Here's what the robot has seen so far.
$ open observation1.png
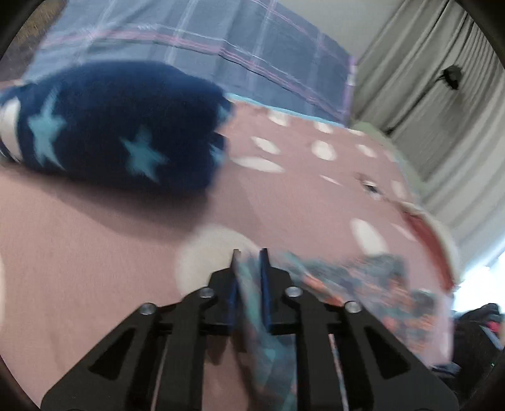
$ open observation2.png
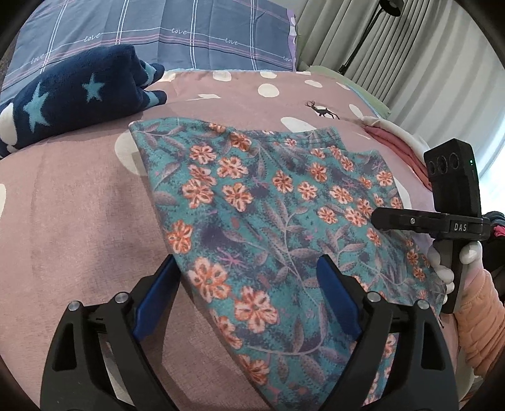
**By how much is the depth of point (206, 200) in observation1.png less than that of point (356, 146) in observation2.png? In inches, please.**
6.0 inches

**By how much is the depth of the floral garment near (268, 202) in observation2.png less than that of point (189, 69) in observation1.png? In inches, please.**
14.9 inches

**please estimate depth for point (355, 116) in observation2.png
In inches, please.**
about 21.9 inches

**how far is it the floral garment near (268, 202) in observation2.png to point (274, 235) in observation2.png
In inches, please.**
about 0.9 inches

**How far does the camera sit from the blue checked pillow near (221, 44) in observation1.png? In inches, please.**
about 20.4 inches

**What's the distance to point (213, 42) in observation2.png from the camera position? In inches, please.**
about 24.1 inches

